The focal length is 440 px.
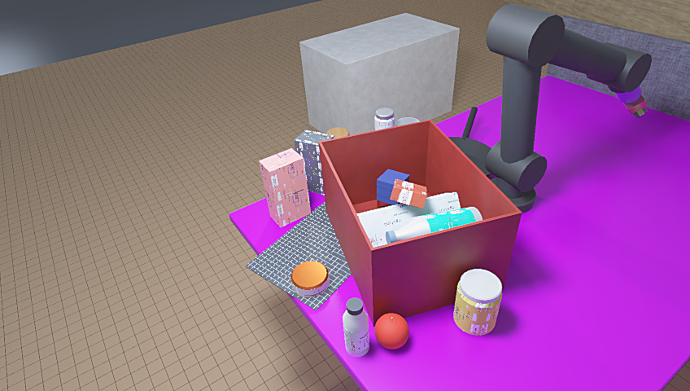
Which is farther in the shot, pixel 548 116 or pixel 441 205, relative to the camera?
pixel 548 116

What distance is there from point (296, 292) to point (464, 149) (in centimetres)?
73.9

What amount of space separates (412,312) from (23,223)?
235.8 cm

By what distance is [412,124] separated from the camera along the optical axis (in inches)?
43.87

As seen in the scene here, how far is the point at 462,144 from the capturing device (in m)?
1.39

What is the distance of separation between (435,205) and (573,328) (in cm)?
36.5

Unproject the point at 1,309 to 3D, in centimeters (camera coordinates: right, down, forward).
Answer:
(-147.8, 49.1, 187.3)

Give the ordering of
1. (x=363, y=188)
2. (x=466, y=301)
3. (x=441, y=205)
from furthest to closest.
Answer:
(x=363, y=188)
(x=441, y=205)
(x=466, y=301)

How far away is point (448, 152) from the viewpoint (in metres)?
1.05

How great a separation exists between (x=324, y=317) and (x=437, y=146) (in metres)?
0.51

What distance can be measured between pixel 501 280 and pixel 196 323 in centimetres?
129.0

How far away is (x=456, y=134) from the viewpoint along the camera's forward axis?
149.4 cm

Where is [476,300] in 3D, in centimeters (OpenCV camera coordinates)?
(24.4, 19.6, 81.0)

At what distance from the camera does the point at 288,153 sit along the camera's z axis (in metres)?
1.11

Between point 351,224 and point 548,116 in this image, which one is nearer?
point 351,224

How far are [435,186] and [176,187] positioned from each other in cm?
181.7

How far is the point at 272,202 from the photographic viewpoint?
112.6 cm

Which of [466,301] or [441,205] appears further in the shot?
[441,205]

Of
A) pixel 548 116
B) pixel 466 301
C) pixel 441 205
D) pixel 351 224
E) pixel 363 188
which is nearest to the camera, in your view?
pixel 466 301

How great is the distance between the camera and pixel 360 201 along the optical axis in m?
1.21

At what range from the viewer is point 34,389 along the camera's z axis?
1569 mm

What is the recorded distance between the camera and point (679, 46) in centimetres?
141.7

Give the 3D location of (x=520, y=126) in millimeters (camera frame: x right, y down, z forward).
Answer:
(404, -159, 1005)
